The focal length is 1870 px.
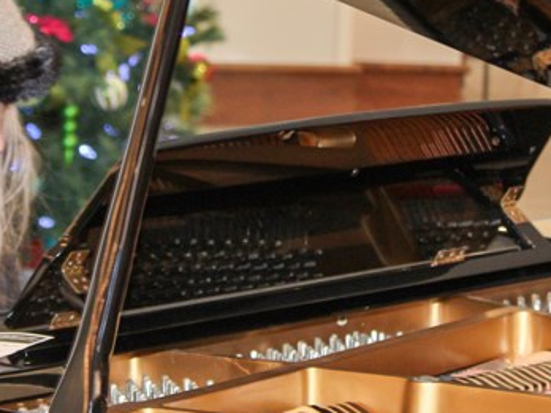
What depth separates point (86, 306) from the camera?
1.62 m

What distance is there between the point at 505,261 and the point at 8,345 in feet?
2.76

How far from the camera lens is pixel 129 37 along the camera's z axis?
4.42m

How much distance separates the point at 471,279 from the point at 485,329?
0.20 meters

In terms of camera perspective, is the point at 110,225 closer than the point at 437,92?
Yes

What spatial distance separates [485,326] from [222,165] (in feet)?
1.28

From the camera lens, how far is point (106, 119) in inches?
171

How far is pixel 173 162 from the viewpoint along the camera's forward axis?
203cm

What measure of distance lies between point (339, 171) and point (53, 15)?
212 centimetres

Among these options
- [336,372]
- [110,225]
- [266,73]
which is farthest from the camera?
[266,73]

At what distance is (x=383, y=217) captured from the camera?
7.93ft

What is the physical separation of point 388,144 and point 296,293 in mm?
223

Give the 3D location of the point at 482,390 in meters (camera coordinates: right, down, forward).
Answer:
(0.21, 0.18, 1.88)

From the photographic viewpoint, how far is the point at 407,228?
246 centimetres

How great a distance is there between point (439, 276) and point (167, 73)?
2.75 feet

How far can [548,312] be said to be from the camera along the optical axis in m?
2.32

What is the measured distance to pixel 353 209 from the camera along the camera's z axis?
2.39 m

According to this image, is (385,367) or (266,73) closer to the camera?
(385,367)

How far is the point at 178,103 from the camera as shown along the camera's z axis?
4615mm

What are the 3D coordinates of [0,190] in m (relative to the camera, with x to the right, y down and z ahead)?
(-0.37, -0.02, 2.48)

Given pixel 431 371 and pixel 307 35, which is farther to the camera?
pixel 307 35

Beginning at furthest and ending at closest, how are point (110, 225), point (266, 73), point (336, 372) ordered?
point (266, 73), point (336, 372), point (110, 225)

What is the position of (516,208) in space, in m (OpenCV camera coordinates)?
(0.34, 0.00, 2.67)
